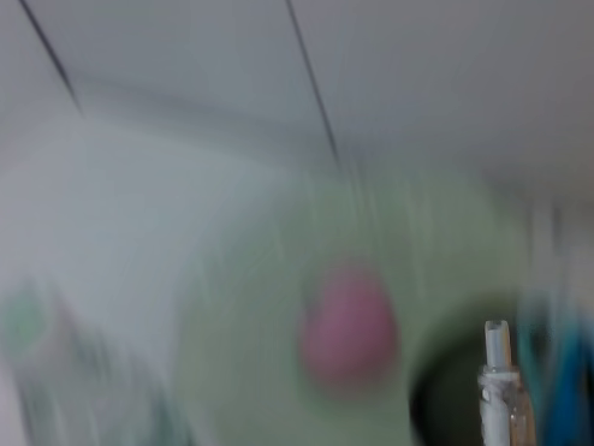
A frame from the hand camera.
Q1. checking depth order, point [3, 237] or point [369, 130] nearer the camera?
A1. point [369, 130]

Q2. Compare the depth of point [177, 278] and point [153, 36]; which is closer to the camera?
A2. point [177, 278]

Q3. Depth comparison between point [350, 22] and point [154, 174]: which is farther?
A3. point [154, 174]

Q4. What depth would a depth sensor at the camera report for point [363, 123]? Report lengths in inches.
A4. 21.6 in

Q5. Estimate the true distance between point [177, 278] and point [154, 174]. Report lengths in inches.
A5. 6.1 in

